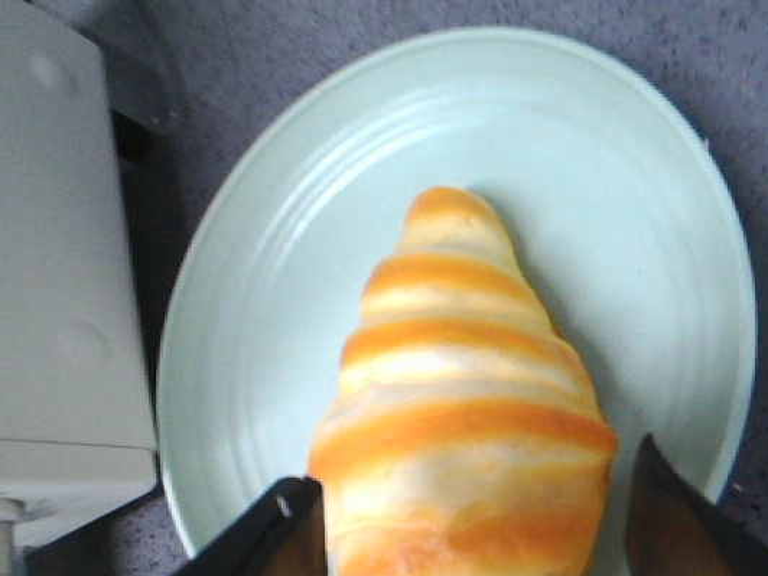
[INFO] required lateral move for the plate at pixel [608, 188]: Right.
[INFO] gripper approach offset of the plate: 0.112 metres.
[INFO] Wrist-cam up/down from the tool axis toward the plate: Up.
